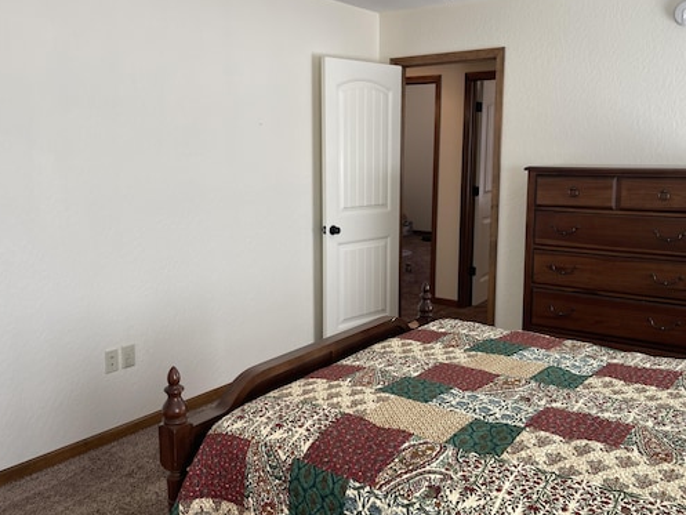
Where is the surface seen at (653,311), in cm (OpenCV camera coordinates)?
(157, 27, 343)

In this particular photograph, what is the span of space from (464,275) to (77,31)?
3757 millimetres

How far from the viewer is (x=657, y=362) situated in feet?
7.60

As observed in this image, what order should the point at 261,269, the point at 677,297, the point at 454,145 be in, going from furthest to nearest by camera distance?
the point at 454,145
the point at 261,269
the point at 677,297

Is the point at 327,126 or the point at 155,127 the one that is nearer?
the point at 155,127

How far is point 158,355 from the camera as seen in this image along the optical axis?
11.7ft

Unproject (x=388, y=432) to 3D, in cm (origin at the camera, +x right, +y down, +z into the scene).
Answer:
(12, 44, 173)

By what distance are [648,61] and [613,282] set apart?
129cm

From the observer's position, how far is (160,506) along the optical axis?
9.01ft

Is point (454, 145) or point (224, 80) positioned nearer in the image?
point (224, 80)

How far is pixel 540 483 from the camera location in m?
1.47

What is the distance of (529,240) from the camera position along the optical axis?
378 cm

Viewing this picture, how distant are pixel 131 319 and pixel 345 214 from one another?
1650 millimetres

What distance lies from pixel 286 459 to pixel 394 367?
640mm

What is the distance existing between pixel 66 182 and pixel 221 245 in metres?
1.00

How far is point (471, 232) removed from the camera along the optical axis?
5796mm

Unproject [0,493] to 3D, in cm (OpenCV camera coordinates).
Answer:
(-142, 98, 287)

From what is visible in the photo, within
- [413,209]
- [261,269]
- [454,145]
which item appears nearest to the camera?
[261,269]

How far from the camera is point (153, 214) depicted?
3444 millimetres

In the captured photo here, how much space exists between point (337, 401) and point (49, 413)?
1.77 meters

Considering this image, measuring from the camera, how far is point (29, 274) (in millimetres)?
2939

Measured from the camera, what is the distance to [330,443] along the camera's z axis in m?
1.70
